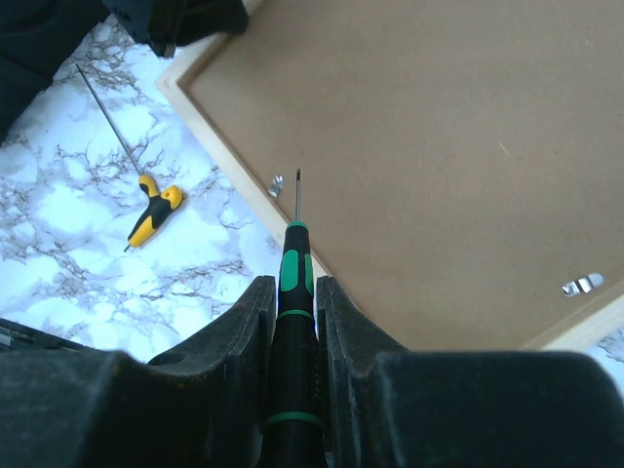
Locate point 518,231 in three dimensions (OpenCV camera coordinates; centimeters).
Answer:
(13.9, -0.3, 26.0)

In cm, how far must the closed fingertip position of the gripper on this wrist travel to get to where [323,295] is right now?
3.1

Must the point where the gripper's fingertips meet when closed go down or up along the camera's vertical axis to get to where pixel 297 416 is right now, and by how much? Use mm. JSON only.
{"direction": "down", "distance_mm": 25}

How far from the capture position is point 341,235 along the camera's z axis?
297 mm

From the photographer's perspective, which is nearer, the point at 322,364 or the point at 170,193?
the point at 322,364

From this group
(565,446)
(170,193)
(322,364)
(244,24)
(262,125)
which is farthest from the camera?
(170,193)

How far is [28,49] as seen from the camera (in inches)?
17.15

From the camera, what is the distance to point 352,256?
0.960 feet

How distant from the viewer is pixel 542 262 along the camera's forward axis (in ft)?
0.831

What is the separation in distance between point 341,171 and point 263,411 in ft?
0.727

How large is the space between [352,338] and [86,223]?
1.434 ft

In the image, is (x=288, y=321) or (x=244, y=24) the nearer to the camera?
(x=288, y=321)

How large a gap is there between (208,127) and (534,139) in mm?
250

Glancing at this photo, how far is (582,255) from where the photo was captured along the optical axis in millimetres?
245

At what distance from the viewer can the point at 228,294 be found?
347 millimetres

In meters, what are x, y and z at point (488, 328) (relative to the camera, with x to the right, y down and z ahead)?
(0.116, 0.061, 0.254)

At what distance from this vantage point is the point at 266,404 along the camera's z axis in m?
0.101

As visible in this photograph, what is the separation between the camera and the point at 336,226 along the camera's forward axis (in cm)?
29.9

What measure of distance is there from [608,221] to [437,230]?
10.5 centimetres

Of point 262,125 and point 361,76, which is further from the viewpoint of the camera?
point 262,125

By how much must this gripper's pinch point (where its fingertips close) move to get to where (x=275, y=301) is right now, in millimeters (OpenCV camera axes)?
(-8, 4, -10)

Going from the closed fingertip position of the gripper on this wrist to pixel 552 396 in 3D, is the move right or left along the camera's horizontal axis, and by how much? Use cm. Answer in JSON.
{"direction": "right", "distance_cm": 2.6}

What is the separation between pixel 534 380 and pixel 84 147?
0.516 metres

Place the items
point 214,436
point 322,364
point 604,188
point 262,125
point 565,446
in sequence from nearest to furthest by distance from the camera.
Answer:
1. point 565,446
2. point 214,436
3. point 322,364
4. point 604,188
5. point 262,125

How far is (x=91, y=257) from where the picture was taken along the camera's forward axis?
16.57 inches

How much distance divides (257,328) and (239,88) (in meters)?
0.275

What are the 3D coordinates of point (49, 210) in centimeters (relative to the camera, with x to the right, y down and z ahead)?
(-32.1, -3.1, 45.7)
